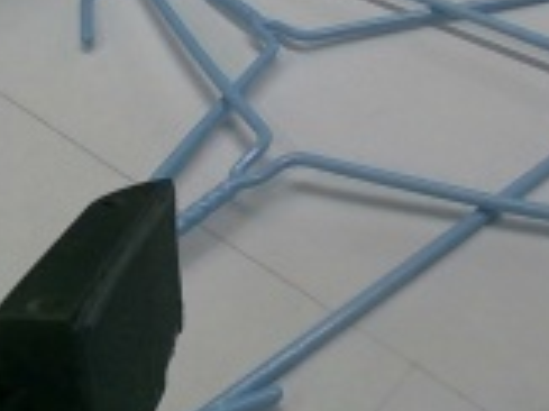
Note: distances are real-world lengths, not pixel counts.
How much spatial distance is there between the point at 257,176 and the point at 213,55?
7.2 cm

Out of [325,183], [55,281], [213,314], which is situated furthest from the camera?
[325,183]

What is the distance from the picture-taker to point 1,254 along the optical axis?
21.6 cm

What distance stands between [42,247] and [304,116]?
92 millimetres

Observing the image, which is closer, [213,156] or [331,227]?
[331,227]

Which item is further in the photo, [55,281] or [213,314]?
[213,314]

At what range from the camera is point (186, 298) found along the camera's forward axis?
0.199 meters

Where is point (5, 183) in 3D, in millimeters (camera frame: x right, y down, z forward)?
(-83, -7, 236)

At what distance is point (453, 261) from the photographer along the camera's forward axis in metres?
0.197

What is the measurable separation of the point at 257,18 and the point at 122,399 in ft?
0.721

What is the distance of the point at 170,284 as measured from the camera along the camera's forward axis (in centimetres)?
9.7

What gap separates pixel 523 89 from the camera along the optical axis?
9.54 inches

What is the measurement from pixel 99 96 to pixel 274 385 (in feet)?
0.433

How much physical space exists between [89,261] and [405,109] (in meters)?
0.178

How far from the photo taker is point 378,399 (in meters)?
0.173

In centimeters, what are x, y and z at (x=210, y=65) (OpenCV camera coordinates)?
(-2.2, -4.9, 25.9)

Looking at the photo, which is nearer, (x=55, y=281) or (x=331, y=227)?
(x=55, y=281)

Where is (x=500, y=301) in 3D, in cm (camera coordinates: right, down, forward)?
(5.9, 2.5, 18.7)

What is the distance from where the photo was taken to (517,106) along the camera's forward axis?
237 millimetres

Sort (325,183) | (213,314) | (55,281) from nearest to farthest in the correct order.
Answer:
(55,281) → (213,314) → (325,183)

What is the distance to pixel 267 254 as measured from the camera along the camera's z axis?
0.206m

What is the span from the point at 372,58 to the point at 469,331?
0.117 meters

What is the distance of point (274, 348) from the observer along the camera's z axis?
0.185 metres
